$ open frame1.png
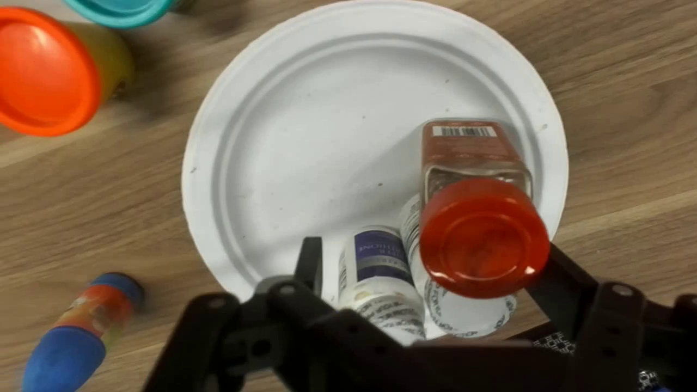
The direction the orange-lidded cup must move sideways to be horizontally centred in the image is right.
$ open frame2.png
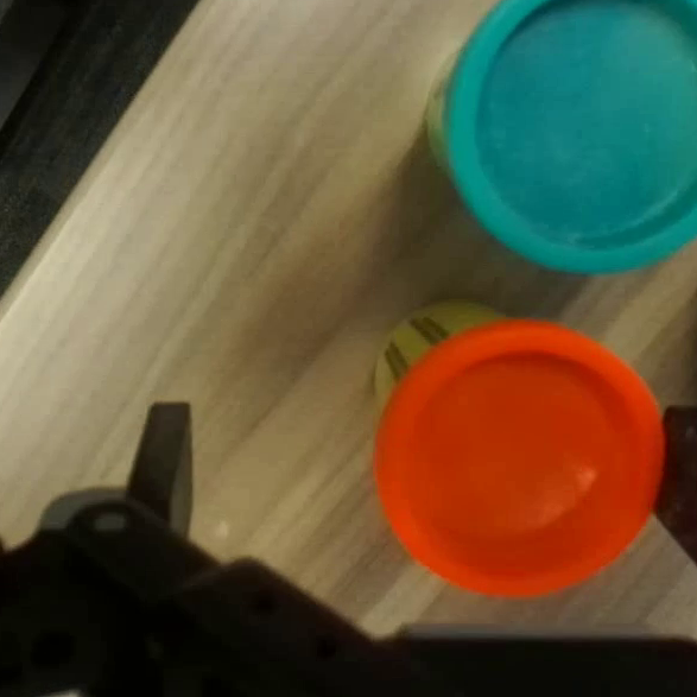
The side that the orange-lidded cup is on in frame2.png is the right.
